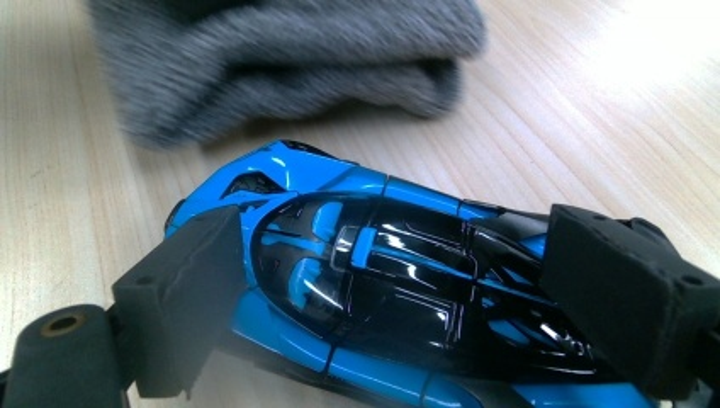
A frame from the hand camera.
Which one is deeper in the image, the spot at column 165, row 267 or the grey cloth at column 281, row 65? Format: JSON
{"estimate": "grey cloth at column 281, row 65"}
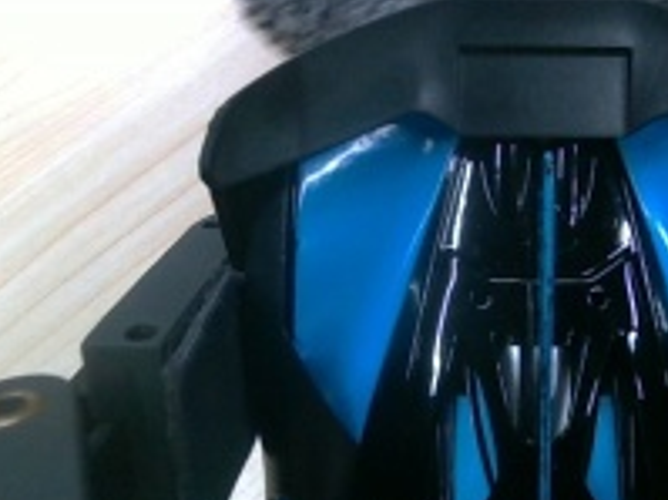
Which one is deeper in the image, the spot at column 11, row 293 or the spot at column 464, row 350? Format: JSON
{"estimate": "spot at column 11, row 293"}
